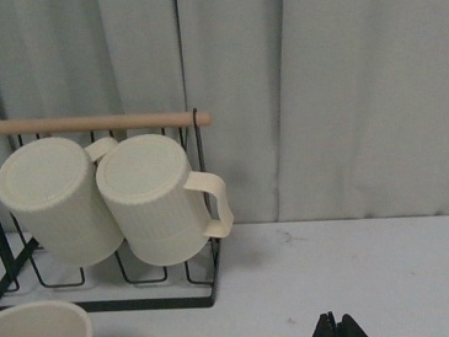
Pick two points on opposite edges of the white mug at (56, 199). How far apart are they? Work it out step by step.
True size ≈ 11.4 cm
Endpoints: (44, 138), (70, 265)
Apparent size = sqrt((70 - 44)^2 + (265 - 138)^2) = 130 px
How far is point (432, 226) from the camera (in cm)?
60.1
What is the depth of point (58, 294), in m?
0.50
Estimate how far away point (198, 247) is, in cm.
45.6
